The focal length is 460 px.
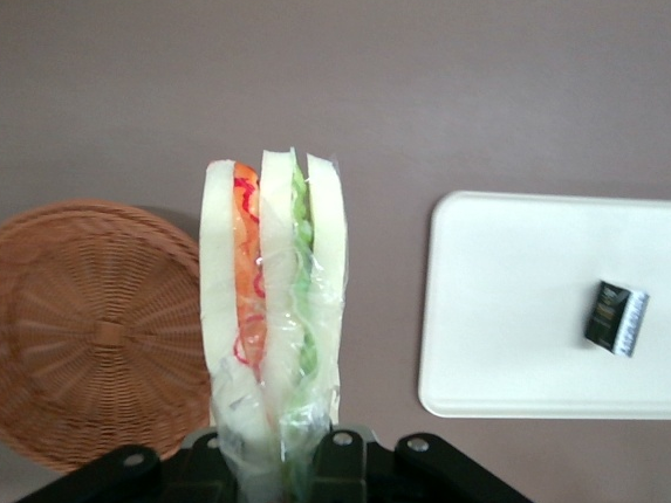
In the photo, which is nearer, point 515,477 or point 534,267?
point 534,267

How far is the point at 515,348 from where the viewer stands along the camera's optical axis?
535 mm

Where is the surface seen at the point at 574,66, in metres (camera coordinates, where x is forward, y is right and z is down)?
(0.490, 0.261, -0.203)

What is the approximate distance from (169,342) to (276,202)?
16.33 inches

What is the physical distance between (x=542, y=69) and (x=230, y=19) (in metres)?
0.34

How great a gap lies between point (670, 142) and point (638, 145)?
0.04m

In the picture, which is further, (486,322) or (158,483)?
(486,322)

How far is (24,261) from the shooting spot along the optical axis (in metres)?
0.47

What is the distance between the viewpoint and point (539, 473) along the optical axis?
0.56m

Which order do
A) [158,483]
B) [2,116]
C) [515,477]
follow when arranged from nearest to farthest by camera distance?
[158,483]
[2,116]
[515,477]

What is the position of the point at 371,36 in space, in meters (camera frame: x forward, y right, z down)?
(0.476, 0.038, -0.226)

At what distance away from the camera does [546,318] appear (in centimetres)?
53.1

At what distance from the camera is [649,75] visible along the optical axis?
1.625ft

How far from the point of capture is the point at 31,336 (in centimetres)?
49.2

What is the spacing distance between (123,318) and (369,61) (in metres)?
0.38

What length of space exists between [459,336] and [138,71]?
1.489ft

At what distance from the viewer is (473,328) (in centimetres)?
52.8

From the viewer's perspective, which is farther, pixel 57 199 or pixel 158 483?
pixel 57 199

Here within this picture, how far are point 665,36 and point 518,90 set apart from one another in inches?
6.77

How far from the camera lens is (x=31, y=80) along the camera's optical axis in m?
0.47

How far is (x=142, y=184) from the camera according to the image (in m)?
0.49

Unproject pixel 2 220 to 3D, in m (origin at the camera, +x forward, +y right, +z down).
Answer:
(0.485, -0.354, -0.033)

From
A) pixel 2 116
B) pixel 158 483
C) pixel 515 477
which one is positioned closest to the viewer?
pixel 158 483
